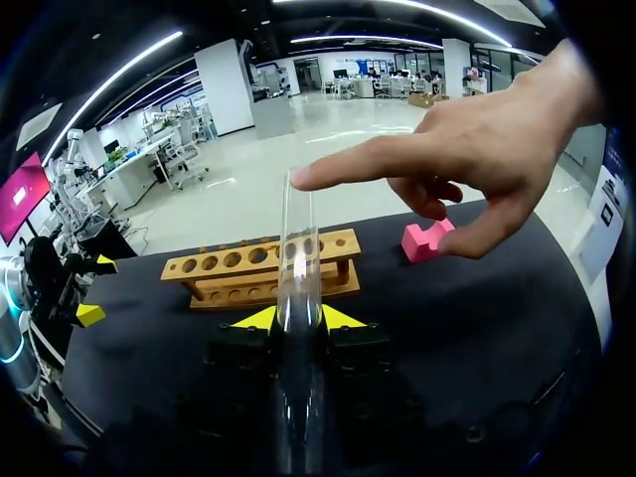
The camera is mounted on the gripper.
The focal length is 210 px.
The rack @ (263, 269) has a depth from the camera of 21cm.
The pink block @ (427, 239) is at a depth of 25cm.
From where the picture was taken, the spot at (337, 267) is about 24cm away.
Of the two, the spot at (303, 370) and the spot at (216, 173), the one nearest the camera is the spot at (303, 370).
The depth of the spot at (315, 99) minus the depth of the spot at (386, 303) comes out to 497cm.
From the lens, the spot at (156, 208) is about 235cm away.
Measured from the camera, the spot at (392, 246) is 30cm away.
